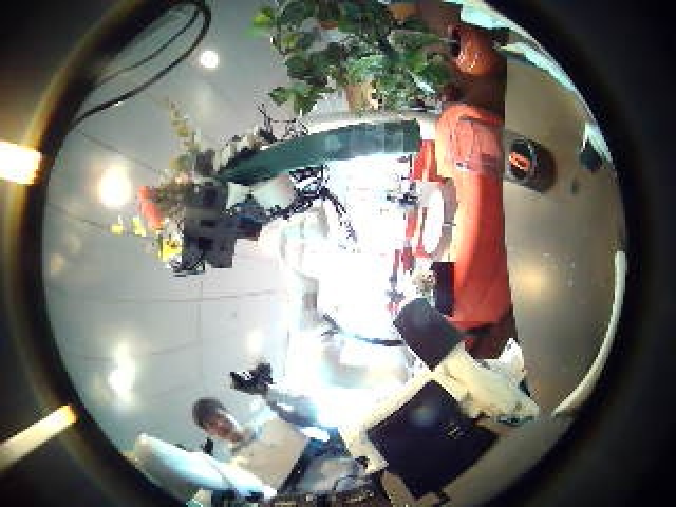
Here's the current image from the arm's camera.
How far does the camera sit from the spot at pixel (277, 165)? In centimetres, please. No need to be exact. Number only.
Answer: 14
Which of the two, the spot at pixel (284, 165) or the spot at pixel (472, 311), is further from the camera?
Answer: spot at pixel (472, 311)
please estimate depth for the spot at pixel (349, 129)
In centimetres, please. No need to be exact. Number only.
Answer: 11
Tell me if the spot at pixel (279, 148) is farther away than the spot at pixel (474, 286). (Y/N)
Answer: N
